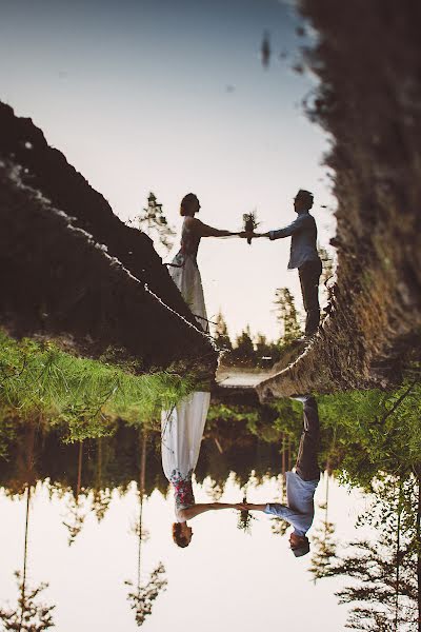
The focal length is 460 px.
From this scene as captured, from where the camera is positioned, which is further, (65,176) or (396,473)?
(396,473)

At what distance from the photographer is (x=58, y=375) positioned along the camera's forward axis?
475 cm

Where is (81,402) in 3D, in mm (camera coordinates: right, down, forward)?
(-1603, 1079, 5703)

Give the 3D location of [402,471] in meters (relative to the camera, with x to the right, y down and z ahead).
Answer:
(2.46, 1.99, 5.88)

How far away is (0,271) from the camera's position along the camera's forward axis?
1.75 meters

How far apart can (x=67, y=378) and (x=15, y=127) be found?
2624 millimetres

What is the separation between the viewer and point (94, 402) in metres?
5.96

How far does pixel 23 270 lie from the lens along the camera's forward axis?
6.08ft

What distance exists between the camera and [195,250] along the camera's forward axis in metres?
6.63

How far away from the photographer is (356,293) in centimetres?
256

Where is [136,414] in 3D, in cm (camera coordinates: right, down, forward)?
(-170, 226, 1053)

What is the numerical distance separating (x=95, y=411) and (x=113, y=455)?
874 cm

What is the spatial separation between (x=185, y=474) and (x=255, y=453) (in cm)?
942

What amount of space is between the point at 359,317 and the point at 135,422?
34.3 ft

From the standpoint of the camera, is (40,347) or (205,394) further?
(205,394)

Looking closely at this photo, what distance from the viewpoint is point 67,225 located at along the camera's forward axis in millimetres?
2123

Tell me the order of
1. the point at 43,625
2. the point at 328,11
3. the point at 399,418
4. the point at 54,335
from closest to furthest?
the point at 328,11, the point at 54,335, the point at 399,418, the point at 43,625

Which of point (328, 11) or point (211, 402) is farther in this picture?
point (211, 402)

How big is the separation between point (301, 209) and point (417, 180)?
4.91m

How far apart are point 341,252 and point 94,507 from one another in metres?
11.7

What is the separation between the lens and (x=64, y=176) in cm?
433

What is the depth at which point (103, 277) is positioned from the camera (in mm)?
2594

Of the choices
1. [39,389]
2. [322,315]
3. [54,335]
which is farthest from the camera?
[39,389]
